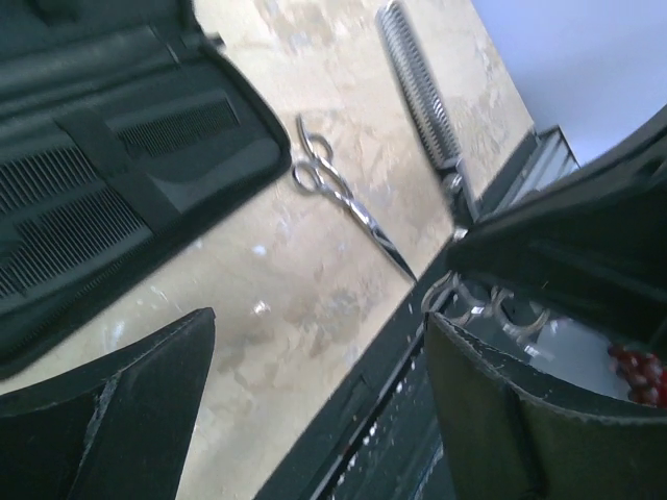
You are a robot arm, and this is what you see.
Question: does the spot at pixel (346, 77) exceed 10 inches in distance from the camera
A: No
B: Yes
Answer: B

Question: What depth does the camera see the spot at pixel (243, 319) at?
A: 9.9 inches
B: 4.8 inches
Answer: A

Question: Please tell me the depth of the spot at pixel (145, 274) as seen from the camera.
A: 21.1 inches
B: 5.3 inches
C: 8.4 inches
D: 13.3 inches
Answer: C

Question: For the log: distance between the spot at pixel (145, 274) and the spot at pixel (311, 211)?
A: 3.3 inches
B: 5.0 inches
Answer: B

Question: 6.5 inches: is the spot at pixel (253, 331) farther than that from the camera?
A: Yes
B: No
Answer: A

Question: What's the z-distance of the spot at pixel (225, 115) from the camera?
A: 21.7 inches
B: 10.4 inches
C: 31.4 inches
D: 15.1 inches
Answer: B

